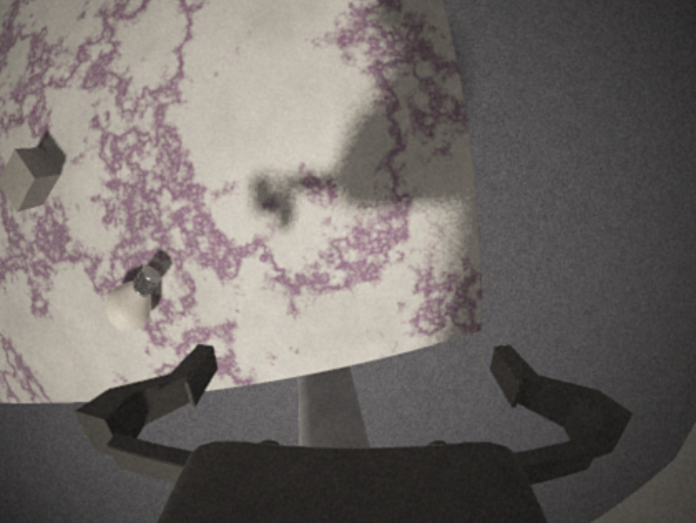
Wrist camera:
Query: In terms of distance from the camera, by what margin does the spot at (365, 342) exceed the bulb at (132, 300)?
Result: approximately 57 mm
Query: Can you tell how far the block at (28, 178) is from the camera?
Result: approximately 139 mm
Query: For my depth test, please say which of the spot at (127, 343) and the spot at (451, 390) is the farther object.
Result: the spot at (451, 390)
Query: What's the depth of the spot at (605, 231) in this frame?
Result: approximately 1244 mm
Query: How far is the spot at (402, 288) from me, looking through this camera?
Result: approximately 224 mm
